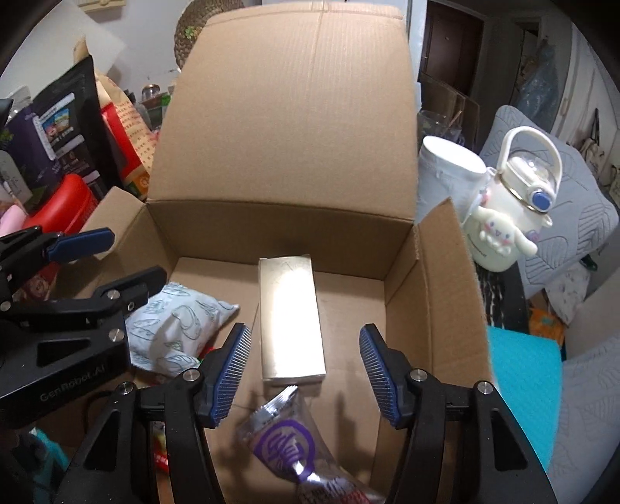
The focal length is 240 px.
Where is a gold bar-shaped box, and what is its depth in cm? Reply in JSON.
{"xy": [291, 342], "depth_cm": 16.1}
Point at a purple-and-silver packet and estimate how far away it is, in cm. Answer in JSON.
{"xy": [281, 433], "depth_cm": 12.9}
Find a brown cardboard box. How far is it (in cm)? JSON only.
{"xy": [287, 147], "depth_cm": 16.2}
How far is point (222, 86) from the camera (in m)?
0.16
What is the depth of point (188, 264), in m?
0.24
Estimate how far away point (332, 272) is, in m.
0.23
